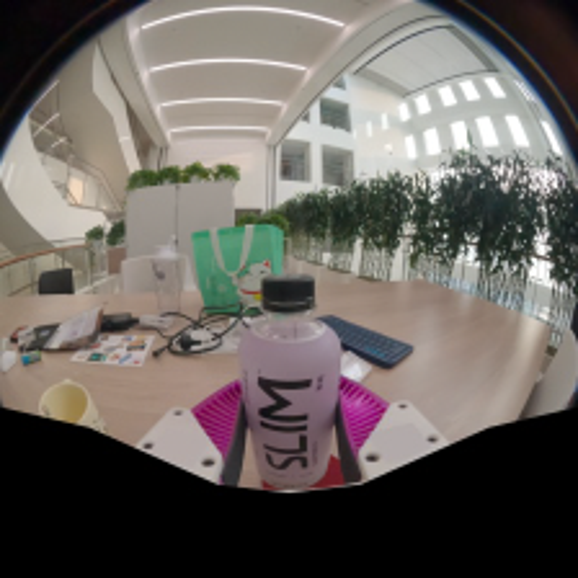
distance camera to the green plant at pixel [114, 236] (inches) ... 96.6
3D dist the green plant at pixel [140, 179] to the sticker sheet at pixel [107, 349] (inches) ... 119.6
